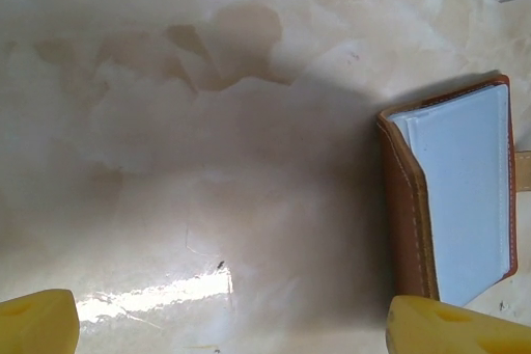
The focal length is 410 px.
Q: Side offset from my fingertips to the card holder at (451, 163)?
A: right: 3.6 inches
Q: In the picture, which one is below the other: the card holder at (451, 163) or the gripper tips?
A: the gripper tips
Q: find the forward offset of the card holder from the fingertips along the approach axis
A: 3.3 inches
